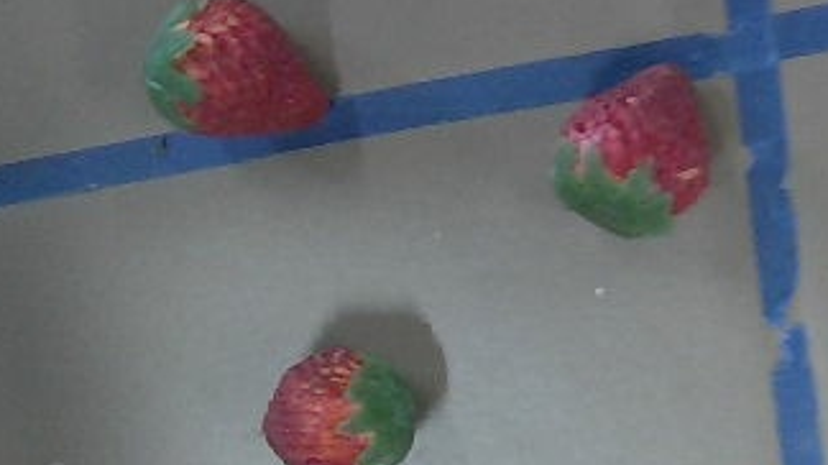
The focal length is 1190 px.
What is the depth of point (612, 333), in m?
0.275
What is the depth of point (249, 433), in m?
0.295
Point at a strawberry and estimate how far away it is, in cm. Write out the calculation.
Position in the image: (226, 75)
Endpoints: (146, 65), (305, 65)
Size in the image = 305 − 146 = 159 px
Actual size ≈ 3.3 cm
Distance = focal length × actual size / size in the image = 1190 × 3.3 / 159 = 24.7 cm
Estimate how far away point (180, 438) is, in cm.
29.9
